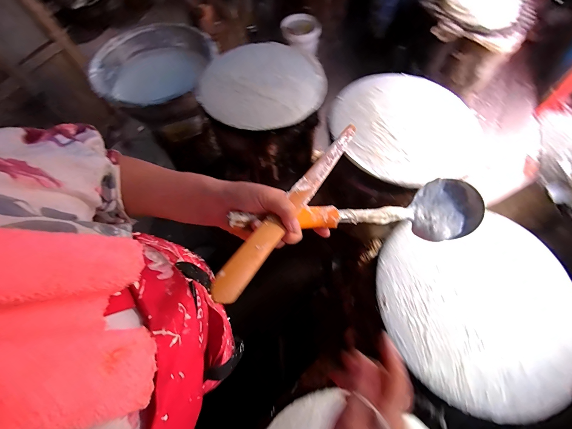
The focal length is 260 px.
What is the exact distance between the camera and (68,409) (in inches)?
5.21

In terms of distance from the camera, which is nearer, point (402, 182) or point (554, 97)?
point (402, 182)

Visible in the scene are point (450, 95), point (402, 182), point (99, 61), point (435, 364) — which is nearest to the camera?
point (435, 364)

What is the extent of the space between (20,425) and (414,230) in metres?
0.445

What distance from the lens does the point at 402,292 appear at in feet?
1.682

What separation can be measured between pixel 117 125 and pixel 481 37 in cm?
224.4

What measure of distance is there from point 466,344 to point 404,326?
0.365 ft

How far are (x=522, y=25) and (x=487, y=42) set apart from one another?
0.172m

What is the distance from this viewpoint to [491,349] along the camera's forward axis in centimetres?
46.7

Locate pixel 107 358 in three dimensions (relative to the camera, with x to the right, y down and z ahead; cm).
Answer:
(-10.4, 8.3, 15.2)

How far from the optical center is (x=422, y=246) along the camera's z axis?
542 mm

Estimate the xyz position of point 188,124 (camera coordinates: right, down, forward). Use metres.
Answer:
(-0.436, -0.400, 1.167)

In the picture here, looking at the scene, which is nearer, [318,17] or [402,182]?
[402,182]

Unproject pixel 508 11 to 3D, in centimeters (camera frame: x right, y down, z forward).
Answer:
(105.9, -96.9, 124.8)

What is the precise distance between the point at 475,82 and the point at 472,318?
5.432ft

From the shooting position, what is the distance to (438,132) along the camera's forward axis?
844 mm

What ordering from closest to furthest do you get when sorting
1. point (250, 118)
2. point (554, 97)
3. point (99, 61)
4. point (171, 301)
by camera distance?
point (171, 301), point (250, 118), point (99, 61), point (554, 97)

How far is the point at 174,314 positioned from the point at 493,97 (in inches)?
102.56

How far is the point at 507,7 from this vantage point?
124.1 cm

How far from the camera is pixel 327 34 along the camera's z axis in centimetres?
216.1

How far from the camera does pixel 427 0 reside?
1.367m

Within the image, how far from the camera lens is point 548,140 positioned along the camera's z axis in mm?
658

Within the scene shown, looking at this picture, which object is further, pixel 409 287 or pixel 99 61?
pixel 99 61
